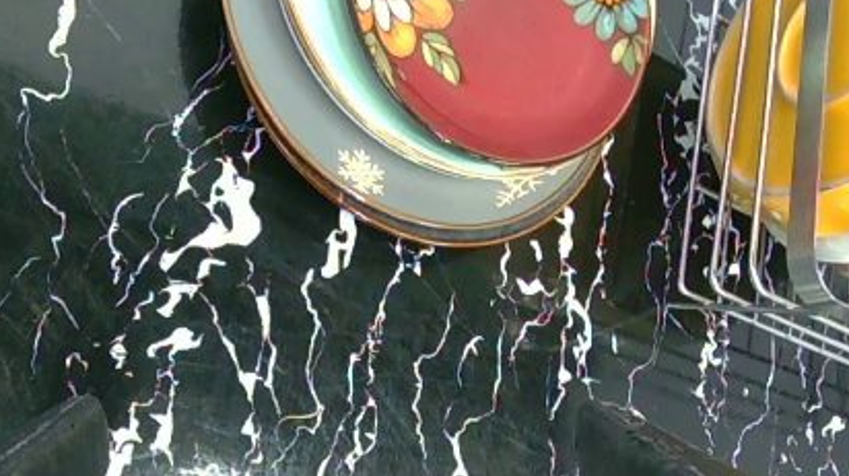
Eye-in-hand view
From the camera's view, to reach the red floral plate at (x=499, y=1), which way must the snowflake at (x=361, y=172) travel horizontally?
Right.
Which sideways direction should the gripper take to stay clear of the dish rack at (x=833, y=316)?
Left.
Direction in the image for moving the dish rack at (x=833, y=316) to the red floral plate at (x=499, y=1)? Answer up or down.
Up.
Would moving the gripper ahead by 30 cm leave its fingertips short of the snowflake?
No.
